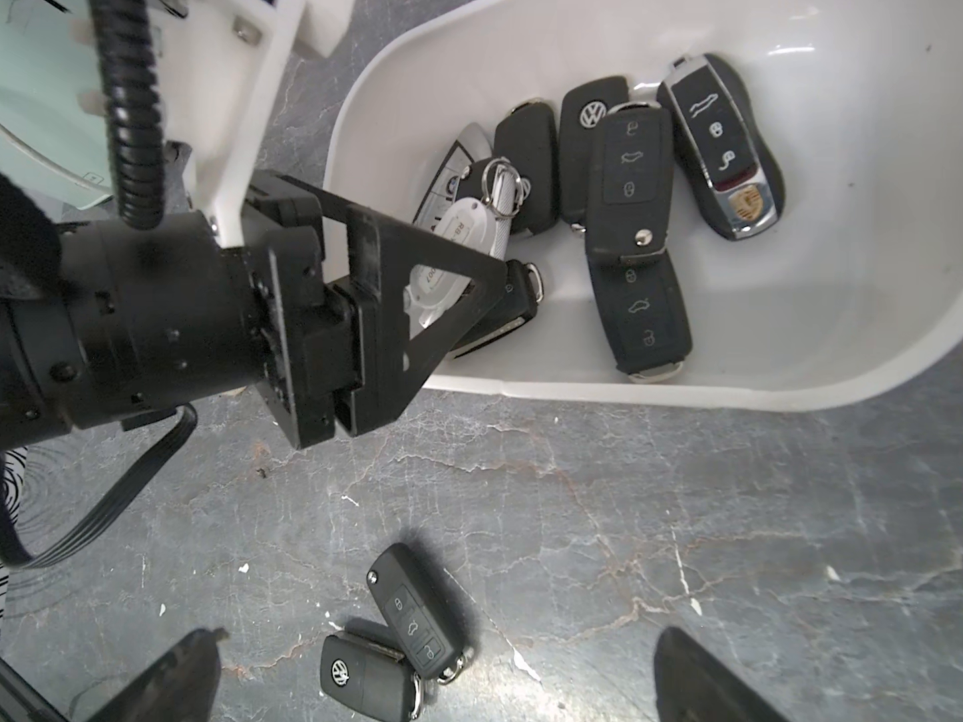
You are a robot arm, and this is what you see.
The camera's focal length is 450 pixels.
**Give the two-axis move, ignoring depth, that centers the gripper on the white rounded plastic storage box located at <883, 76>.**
162 millimeters to the right, 109 millimeters up.

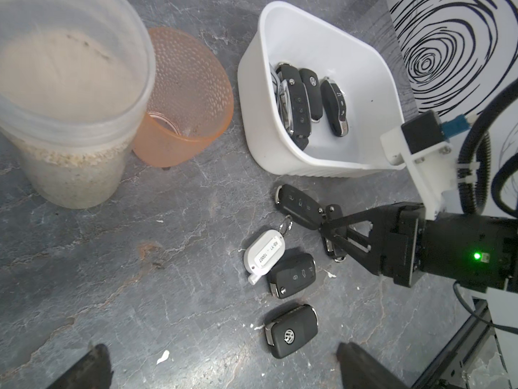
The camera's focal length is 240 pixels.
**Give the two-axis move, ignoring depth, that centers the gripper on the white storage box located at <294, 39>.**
87 millimeters to the right, 137 millimeters up.

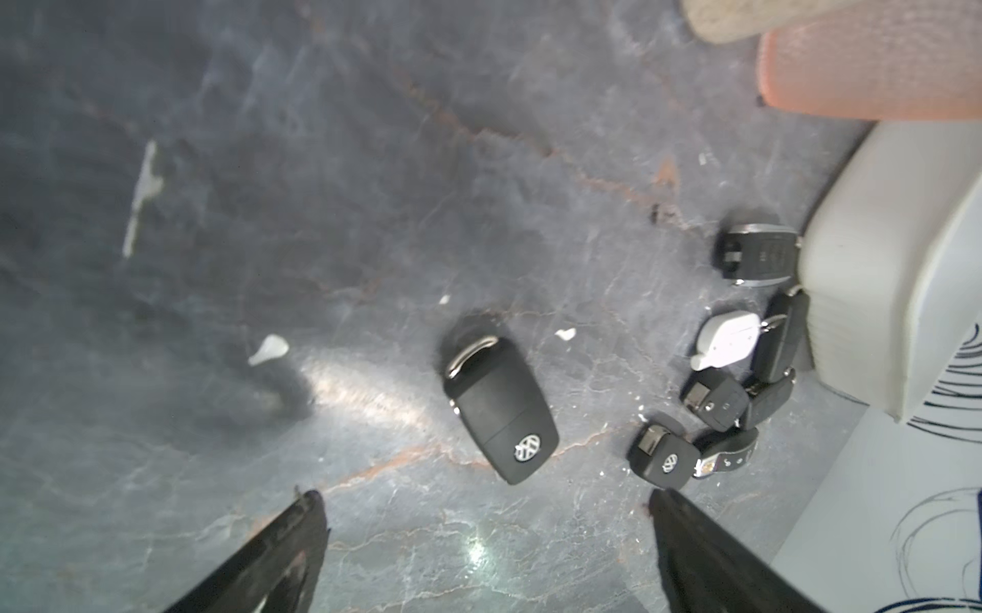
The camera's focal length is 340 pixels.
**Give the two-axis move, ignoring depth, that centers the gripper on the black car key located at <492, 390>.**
2 millimeters to the right, 6 millimeters up.

